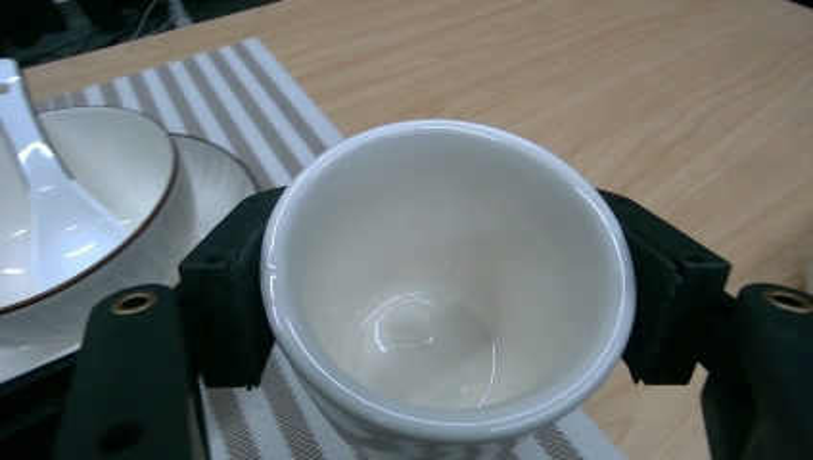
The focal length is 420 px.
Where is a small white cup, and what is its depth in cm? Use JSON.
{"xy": [447, 263], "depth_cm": 11.8}
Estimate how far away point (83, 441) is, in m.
0.05
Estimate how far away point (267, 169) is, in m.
0.28
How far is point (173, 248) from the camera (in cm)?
17.5
